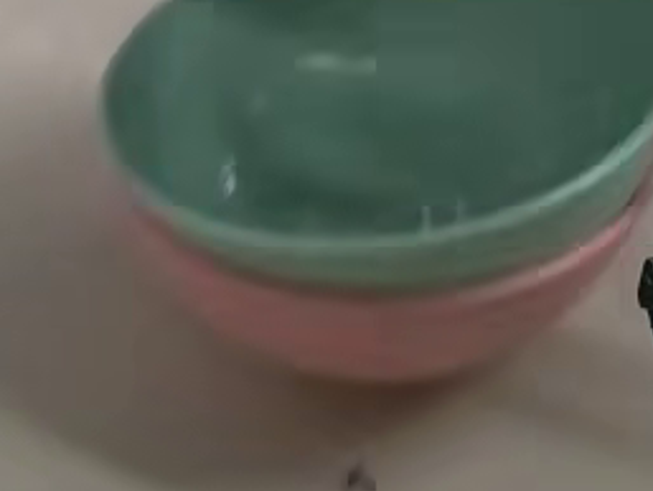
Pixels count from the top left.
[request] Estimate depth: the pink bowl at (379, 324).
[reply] 20.5 cm
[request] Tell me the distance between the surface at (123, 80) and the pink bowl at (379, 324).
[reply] 8.7 cm
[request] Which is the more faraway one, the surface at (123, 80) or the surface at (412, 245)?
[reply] the surface at (123, 80)
